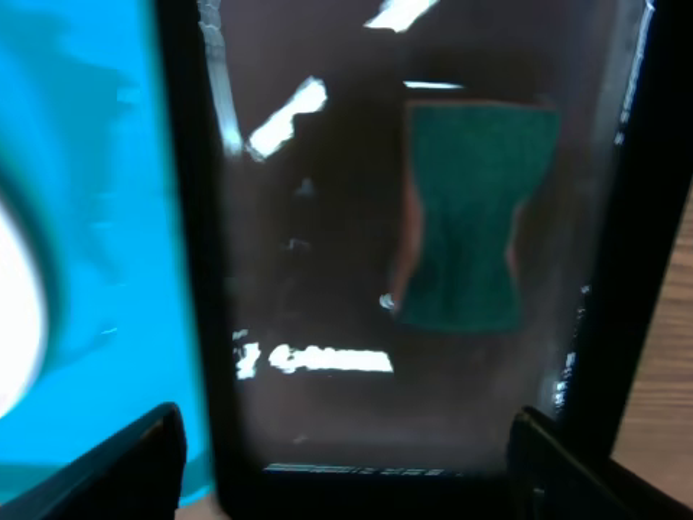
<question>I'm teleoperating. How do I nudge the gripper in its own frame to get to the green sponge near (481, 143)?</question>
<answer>Move 50 millimetres right, 38 millimetres up and 104 millimetres forward.</answer>
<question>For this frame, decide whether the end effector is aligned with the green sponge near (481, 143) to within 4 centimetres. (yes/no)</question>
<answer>No</answer>
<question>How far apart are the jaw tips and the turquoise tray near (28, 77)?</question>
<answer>It's 194 millimetres.</answer>
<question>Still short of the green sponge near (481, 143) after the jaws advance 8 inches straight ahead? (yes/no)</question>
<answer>No</answer>
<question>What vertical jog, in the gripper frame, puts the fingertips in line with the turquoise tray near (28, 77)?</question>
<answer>The gripper should go 60 millimetres up.</answer>
